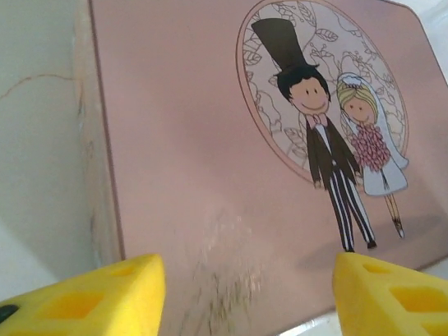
Where is the pink tin located at column 185, row 118 relative to my fingertips, in my own frame? -> Left: 23 mm; up: 30 mm; forward: 44 mm
